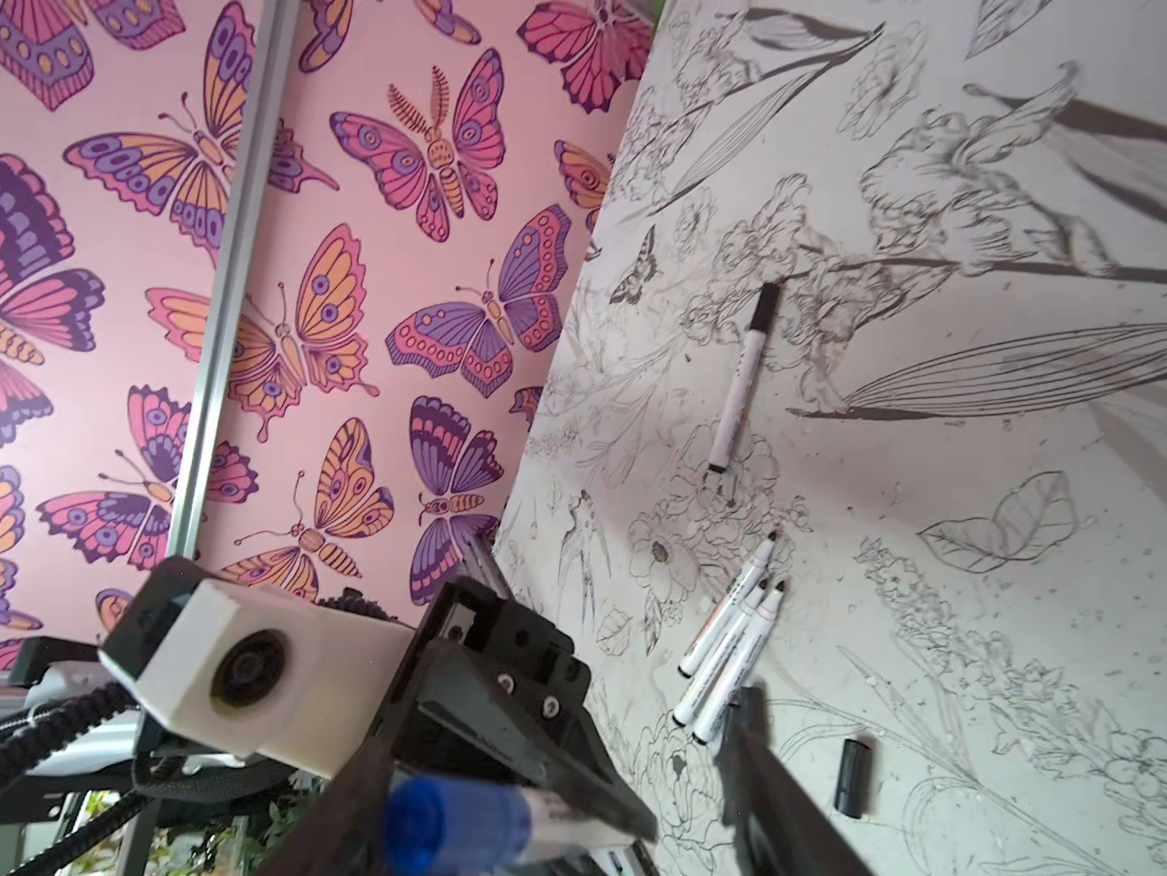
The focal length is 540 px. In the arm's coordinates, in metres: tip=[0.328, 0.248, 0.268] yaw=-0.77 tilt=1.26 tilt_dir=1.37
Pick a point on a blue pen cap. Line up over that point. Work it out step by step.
Blue pen cap: pixel (437, 814)
Where the gripper would land: (1101, 751)
Gap right in the picture ~ -0.009 m
Gap up in the picture ~ -0.006 m
Picture right, in the arm's axes = (cos(yaw), sin(yaw)) = (cos(-0.77), sin(-0.77)) = (0.718, -0.696)
Picture up, in the arm's axes = (-sin(yaw), cos(yaw)) = (0.696, 0.718)
Move = gap right * picture right + gap up * picture up = -0.009 * (0.718, -0.696) + (-0.006) * (0.696, 0.718) = (-0.011, 0.002) m
New position = tip + move = (0.328, 0.248) + (-0.011, 0.002) = (0.317, 0.250) m
Length of the move = sqrt((-0.011)**2 + 0.002**2) = 0.011 m
Lined up to begin with (within 0.02 m)? 0.011 < 0.02, so yes
